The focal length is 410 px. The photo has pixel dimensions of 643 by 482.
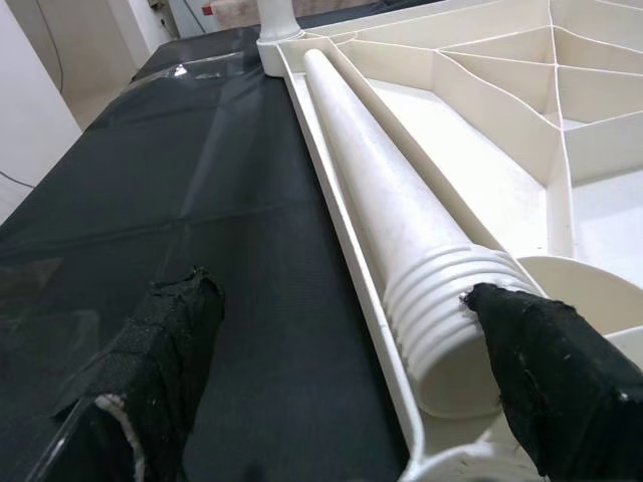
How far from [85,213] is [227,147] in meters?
0.124

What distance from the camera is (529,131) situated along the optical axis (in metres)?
0.254

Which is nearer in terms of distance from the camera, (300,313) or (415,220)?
(415,220)

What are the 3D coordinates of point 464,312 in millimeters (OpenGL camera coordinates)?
(36, -18, -106)

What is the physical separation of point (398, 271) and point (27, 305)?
8.78 inches

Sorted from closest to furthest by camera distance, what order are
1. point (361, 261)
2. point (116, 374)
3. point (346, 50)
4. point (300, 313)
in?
point (116, 374), point (361, 261), point (300, 313), point (346, 50)

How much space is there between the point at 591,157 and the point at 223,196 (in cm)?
23.6

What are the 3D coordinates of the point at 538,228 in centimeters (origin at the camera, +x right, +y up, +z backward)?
(11.3, 0.8, -21.8)

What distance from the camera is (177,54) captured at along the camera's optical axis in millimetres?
603

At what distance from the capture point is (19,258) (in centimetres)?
27.1

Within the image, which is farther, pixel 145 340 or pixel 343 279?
pixel 343 279

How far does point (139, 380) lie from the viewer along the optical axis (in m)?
0.062

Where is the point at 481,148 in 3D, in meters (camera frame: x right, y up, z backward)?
(0.109, 0.068, -0.287)

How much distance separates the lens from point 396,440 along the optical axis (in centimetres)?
14.8

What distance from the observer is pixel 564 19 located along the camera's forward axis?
1.295 ft

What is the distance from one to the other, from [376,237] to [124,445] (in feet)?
0.388

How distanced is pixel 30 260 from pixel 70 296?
0.060 metres

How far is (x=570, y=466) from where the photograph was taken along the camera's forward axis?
68 mm

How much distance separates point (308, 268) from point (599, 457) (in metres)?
0.173

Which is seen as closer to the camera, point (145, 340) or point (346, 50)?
point (145, 340)

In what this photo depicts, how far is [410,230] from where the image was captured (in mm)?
149

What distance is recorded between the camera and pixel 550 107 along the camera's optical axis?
11.82 inches

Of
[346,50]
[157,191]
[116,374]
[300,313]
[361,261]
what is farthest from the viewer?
[346,50]
